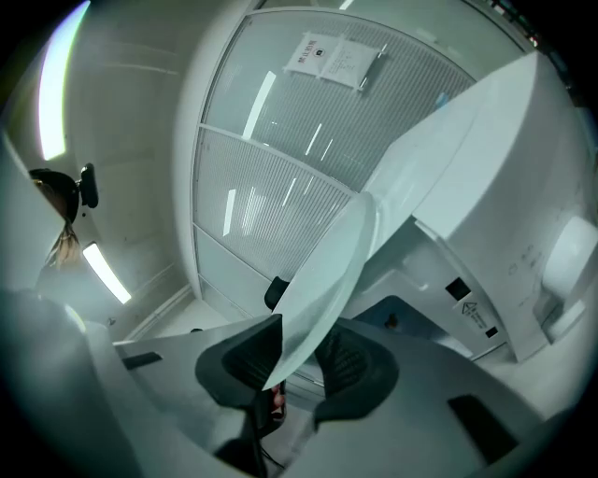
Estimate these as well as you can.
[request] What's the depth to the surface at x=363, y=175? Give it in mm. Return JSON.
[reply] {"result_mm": 684}
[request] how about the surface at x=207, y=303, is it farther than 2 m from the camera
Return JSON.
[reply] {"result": true}
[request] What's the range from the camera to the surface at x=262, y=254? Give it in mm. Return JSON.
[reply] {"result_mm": 1239}
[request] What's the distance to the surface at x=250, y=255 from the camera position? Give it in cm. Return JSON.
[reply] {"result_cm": 130.3}
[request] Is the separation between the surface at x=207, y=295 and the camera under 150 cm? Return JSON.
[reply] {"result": false}
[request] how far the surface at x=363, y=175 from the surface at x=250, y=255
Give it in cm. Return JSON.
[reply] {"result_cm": 112.7}
